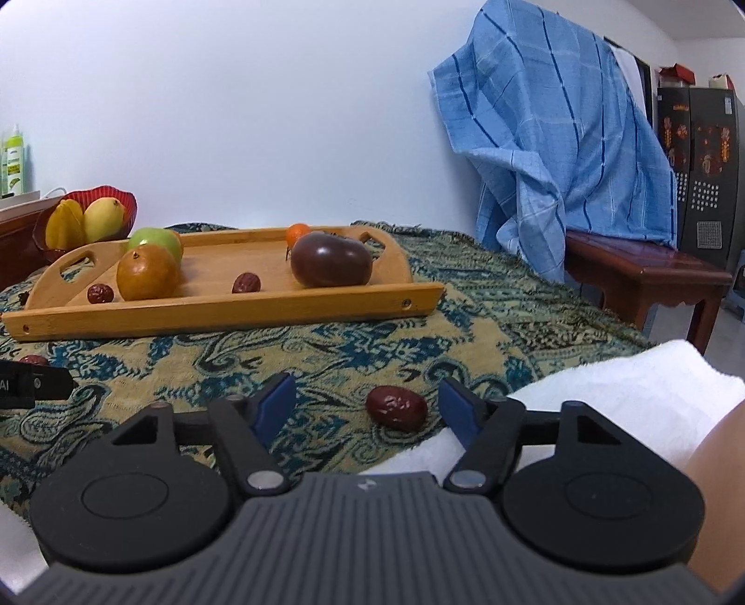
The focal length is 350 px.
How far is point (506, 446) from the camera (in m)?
0.068
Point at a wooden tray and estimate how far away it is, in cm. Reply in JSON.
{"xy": [409, 299], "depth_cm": 26.6}
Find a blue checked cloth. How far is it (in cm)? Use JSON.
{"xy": [536, 104], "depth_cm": 61.5}
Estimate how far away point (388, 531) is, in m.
0.044
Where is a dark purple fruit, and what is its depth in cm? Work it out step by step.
Position in the image: (324, 259)
Edge pixels: (291, 259), (372, 259)
Span in pixels = 372 − 291 = 81 px
Actual span ≈ 6.4 cm
Depth = focal length × actual span / span in pixels = 350 × 6.4 / 81 = 27.7 cm
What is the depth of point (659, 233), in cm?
73.4
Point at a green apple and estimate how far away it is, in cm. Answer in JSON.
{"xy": [145, 231], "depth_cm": 27.3}
